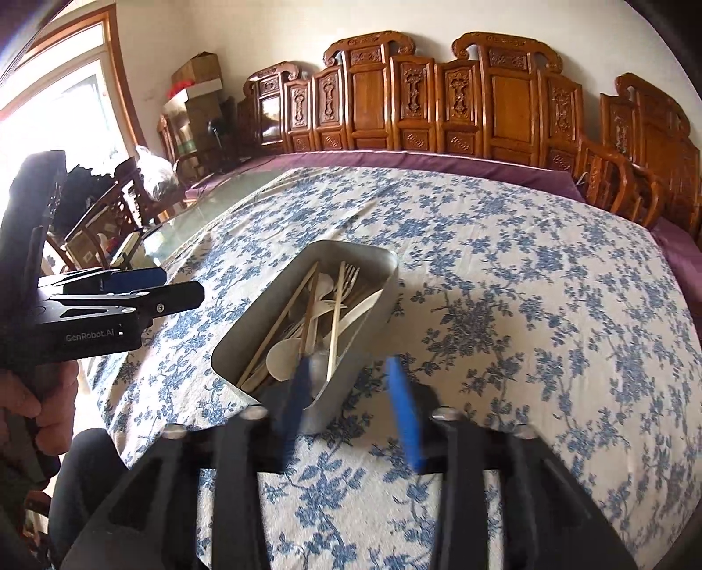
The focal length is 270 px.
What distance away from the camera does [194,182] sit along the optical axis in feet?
4.743

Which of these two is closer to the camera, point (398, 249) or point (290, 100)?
point (398, 249)

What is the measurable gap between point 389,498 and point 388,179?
61.1 cm

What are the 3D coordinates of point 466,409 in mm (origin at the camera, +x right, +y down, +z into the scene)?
(103, 100, 208)

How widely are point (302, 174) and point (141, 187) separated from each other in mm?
1075

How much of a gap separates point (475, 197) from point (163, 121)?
80.27 inches

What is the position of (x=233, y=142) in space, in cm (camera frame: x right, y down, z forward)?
(-82.3, -108.9, 156.0)

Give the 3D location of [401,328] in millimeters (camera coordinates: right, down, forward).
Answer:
(56, 35, 286)

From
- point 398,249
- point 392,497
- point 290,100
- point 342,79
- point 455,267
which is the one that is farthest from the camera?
point 290,100

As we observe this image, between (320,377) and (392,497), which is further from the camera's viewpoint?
(320,377)

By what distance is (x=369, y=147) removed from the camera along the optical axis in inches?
49.42

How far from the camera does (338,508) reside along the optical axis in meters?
0.164

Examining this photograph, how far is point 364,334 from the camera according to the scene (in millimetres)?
236

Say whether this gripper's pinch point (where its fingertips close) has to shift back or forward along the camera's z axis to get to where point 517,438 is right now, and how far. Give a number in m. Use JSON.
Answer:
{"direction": "back", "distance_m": 0.070}

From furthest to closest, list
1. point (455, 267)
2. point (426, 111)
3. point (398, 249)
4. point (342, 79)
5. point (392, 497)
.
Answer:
point (342, 79)
point (426, 111)
point (398, 249)
point (455, 267)
point (392, 497)

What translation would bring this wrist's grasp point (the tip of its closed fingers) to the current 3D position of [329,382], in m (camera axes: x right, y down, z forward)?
(-0.016, 0.027, 0.065)

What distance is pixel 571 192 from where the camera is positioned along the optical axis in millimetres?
677

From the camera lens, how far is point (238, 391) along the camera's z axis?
20.6cm

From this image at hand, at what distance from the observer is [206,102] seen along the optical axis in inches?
53.71

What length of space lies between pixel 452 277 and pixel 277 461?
31.7 cm

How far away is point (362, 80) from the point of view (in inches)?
41.75

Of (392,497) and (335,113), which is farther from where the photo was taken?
(335,113)

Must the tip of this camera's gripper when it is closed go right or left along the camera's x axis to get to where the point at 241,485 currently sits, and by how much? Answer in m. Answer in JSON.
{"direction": "left", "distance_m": 0.025}

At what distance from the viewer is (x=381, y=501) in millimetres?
165

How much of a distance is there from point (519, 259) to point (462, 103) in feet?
3.372

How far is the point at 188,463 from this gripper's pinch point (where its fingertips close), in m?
0.089

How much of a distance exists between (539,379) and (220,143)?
1.930 metres
